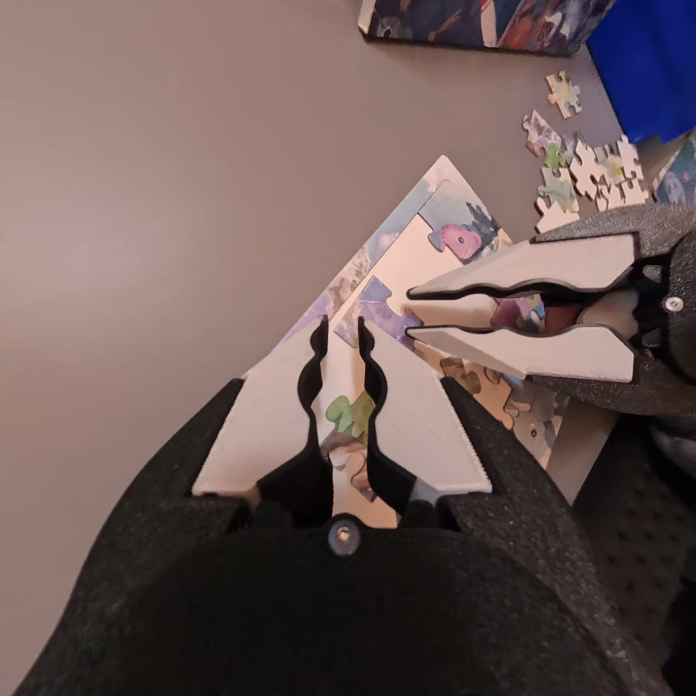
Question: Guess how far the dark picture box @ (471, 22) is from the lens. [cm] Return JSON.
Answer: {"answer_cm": 22.9}

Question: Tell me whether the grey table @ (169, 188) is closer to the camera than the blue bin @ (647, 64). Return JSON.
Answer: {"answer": true}

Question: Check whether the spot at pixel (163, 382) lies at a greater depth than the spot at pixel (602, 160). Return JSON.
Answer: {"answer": false}

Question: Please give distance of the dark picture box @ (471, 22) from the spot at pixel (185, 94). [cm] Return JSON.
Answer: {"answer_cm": 23.5}

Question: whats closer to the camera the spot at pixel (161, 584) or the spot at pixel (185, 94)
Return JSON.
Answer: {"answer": "spot at pixel (161, 584)"}

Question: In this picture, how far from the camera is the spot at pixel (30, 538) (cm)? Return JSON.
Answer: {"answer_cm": 10.4}

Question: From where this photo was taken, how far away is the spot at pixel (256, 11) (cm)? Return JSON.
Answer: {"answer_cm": 16.8}

